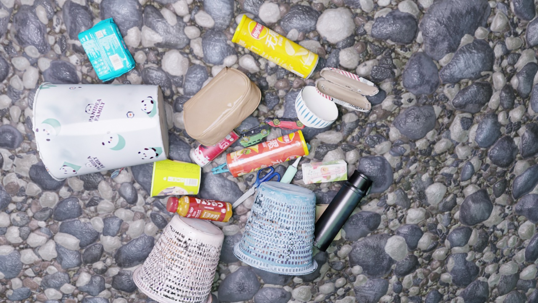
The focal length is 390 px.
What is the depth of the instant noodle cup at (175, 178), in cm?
102.7
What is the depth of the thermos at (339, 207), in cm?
109.6
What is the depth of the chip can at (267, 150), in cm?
103.4
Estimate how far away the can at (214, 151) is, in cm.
103.0
